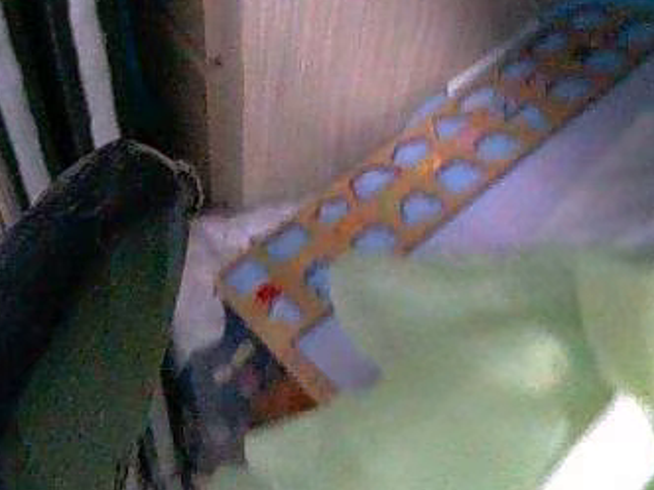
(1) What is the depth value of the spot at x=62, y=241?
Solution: Approx. 3.0 in.
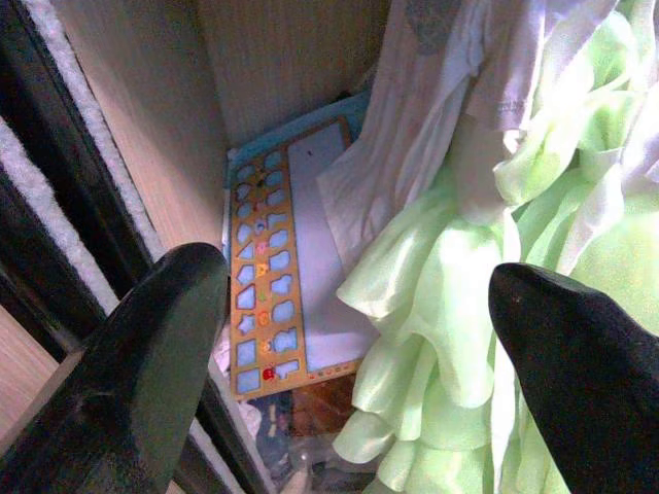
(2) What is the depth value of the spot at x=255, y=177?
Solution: Approx. 24.2 in.
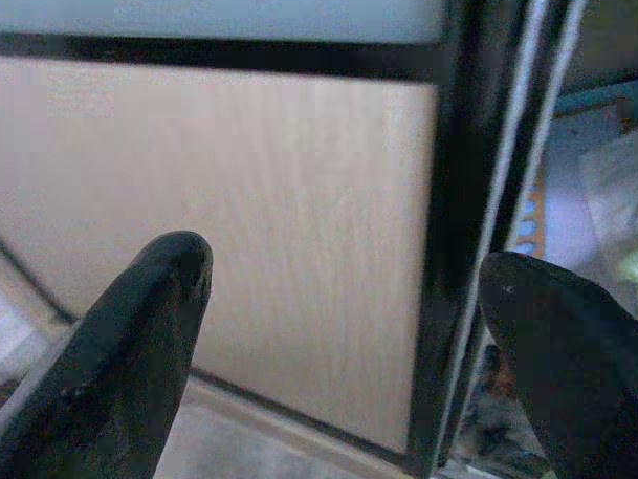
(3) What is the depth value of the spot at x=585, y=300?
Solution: Approx. 2.7 in.
